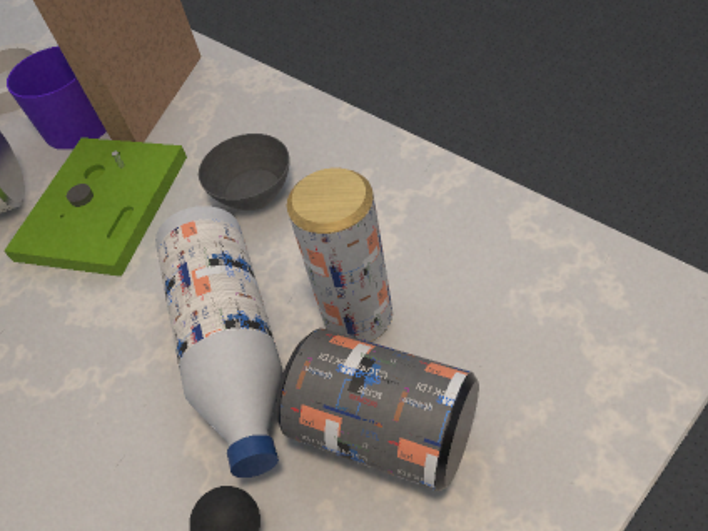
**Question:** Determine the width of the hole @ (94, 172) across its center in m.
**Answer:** 0.020

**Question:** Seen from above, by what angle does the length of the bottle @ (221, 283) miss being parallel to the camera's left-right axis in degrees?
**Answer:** 72

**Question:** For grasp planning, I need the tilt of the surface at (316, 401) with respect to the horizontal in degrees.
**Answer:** 37

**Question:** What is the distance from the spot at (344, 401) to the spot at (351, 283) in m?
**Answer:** 0.080

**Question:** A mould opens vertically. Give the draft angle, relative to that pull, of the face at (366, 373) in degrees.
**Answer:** 86

